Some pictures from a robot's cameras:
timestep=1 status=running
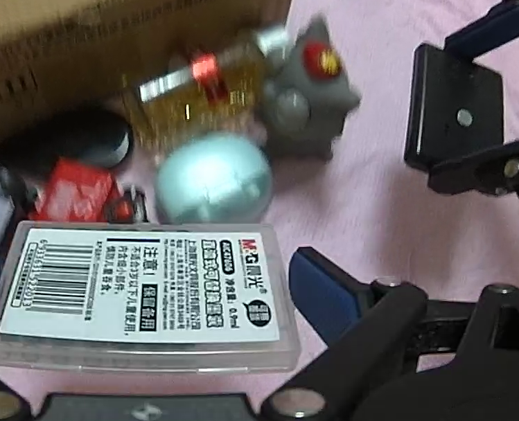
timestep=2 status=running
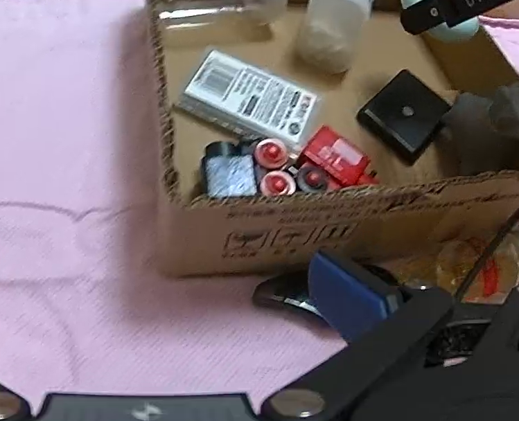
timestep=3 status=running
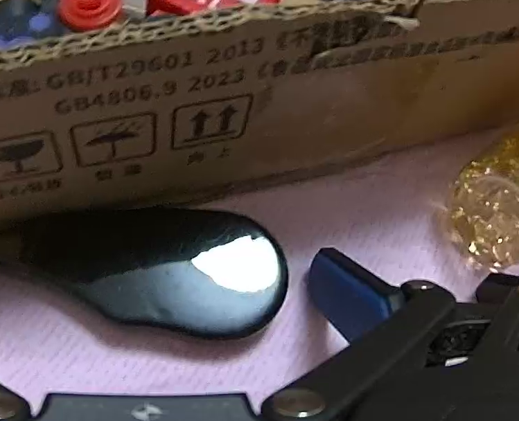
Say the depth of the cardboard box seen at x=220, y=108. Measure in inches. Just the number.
4.7

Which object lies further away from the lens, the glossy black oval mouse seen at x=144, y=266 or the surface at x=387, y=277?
surface at x=387, y=277

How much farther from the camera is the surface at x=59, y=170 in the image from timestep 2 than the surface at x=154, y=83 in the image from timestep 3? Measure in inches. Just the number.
7.5

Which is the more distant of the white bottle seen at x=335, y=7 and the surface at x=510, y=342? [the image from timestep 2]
white bottle seen at x=335, y=7

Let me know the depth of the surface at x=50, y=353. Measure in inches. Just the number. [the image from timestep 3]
5.3

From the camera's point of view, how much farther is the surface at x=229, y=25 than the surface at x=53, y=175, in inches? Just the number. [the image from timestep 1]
1.5

